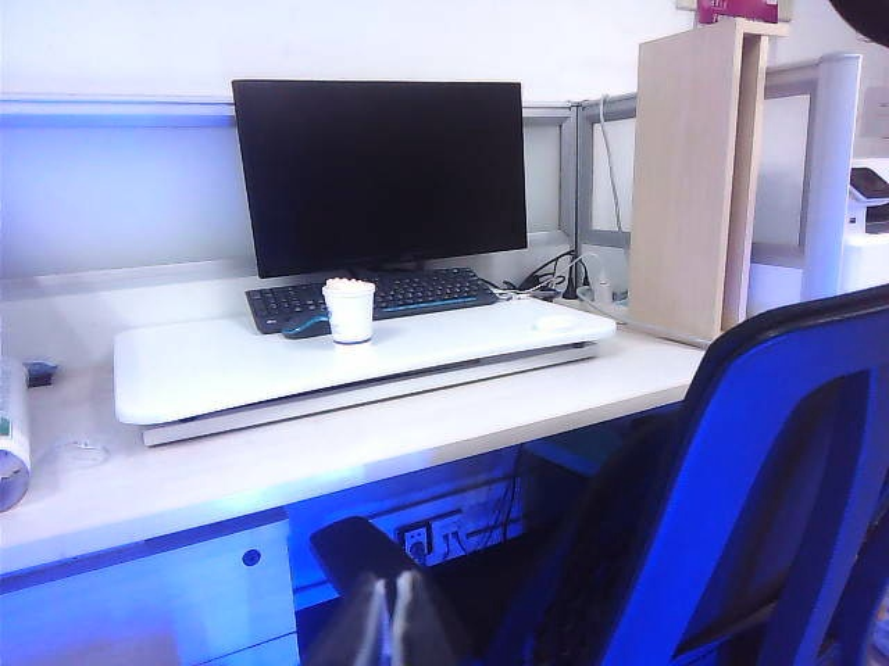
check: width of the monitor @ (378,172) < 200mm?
No

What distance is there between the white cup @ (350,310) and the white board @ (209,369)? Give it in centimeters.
21.4cm

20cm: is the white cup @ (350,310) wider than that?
No

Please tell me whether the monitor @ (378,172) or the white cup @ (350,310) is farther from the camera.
The monitor

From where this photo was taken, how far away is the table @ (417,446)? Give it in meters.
0.747m

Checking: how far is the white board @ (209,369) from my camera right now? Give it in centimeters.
88.0cm

